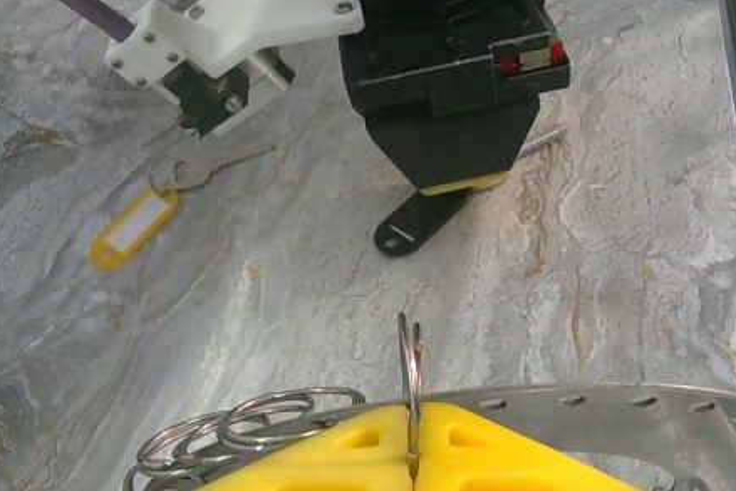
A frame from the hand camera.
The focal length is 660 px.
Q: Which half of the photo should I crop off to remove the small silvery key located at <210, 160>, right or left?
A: Left.
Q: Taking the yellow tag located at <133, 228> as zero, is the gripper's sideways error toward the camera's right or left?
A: Right.
